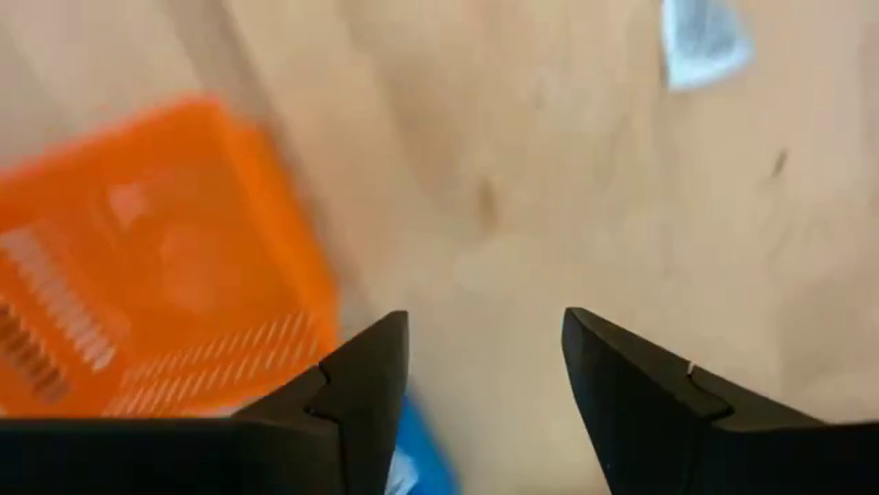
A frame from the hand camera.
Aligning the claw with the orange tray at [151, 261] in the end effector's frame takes 15.4 centimetres left and 2.7 centimetres down.
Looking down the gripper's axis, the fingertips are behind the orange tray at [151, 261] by 10.8 centimetres.
